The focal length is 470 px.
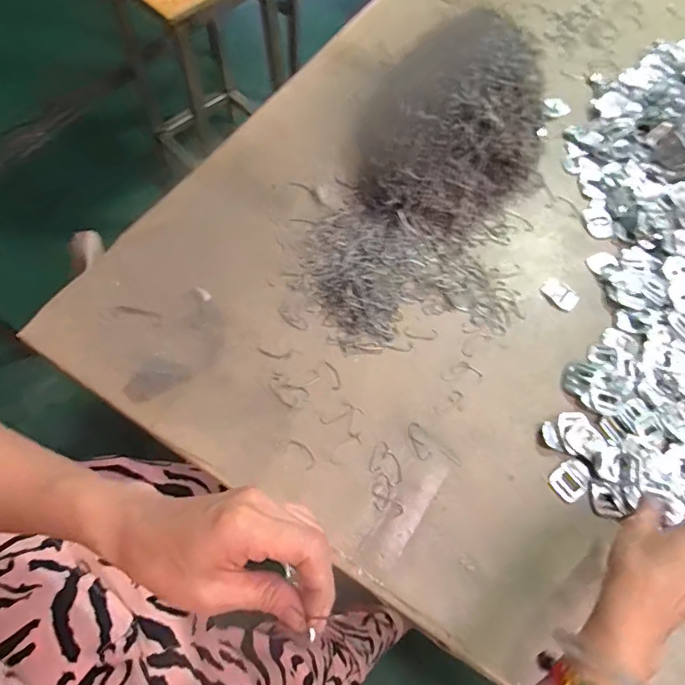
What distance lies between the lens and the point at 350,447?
1.457 feet

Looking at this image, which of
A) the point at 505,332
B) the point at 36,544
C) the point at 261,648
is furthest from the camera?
the point at 261,648

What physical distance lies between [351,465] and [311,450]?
0.040m

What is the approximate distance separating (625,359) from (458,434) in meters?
0.204

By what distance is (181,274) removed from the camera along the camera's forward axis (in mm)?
494

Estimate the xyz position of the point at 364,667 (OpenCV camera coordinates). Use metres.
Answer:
(0.038, 0.540, 0.798)

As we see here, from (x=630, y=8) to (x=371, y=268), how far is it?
2.232 ft

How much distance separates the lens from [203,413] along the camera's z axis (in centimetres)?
44.7

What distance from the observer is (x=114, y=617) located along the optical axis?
0.388 m

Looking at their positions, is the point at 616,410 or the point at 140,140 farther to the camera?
the point at 140,140

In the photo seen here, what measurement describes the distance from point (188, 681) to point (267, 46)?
5.063 feet

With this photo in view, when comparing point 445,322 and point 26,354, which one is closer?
point 445,322

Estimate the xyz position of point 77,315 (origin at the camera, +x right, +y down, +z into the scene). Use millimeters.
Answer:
(-264, -28, 472)

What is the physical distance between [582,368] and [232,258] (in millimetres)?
388

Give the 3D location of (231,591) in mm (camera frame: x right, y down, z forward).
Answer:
(-59, 133, 258)

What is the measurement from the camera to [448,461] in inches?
17.48

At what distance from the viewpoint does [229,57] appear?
138.3cm

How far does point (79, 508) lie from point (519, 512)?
35.7 cm

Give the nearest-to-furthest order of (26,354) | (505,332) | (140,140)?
1. (505,332)
2. (26,354)
3. (140,140)

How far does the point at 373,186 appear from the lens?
0.531 meters

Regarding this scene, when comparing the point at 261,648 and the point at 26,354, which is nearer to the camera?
the point at 261,648

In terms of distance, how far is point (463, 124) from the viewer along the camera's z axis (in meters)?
0.491

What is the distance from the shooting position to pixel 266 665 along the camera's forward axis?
0.594 m
